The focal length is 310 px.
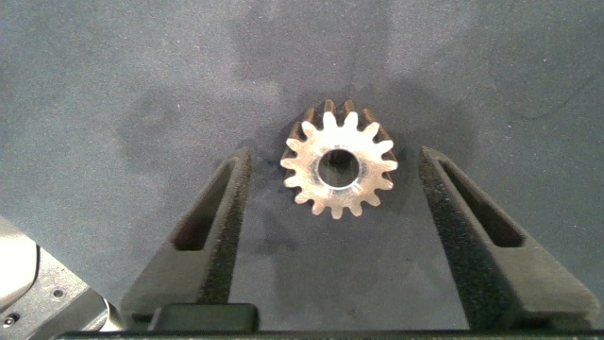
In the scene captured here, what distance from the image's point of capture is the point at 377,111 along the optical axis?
0.418 ft

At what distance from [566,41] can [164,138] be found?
0.547 feet

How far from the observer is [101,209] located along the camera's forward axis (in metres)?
0.156

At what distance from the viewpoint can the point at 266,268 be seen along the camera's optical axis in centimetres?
16.4

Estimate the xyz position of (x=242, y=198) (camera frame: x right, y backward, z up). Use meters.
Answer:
(-0.022, -0.106, -0.010)

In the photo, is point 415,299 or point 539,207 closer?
point 539,207

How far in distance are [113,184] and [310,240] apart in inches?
3.98

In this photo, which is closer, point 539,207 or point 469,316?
point 469,316

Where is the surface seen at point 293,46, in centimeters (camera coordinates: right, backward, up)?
(-0.5, -12.0, 4.9)

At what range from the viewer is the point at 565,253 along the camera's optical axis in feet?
0.486

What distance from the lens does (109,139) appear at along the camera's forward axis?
5.55 inches

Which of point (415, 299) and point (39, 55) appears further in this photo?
point (415, 299)

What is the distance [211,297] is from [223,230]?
0.017 metres

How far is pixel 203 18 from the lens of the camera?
0.119 meters

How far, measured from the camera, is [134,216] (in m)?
0.157

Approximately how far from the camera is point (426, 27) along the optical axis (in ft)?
0.376

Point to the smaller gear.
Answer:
[340, 170]

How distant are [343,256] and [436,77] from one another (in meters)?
0.095
